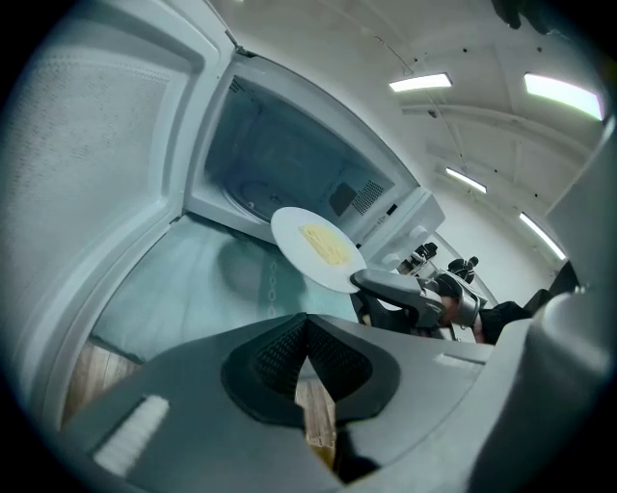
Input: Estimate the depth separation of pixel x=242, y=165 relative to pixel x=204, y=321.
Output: 9 inches
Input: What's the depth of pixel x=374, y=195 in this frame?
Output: 10 inches
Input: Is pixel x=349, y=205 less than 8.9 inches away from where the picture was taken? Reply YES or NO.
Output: NO
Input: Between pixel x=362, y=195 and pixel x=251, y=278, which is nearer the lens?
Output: pixel x=251, y=278
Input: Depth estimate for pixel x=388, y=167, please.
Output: 8 inches
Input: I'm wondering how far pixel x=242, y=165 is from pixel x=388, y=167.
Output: 14 inches
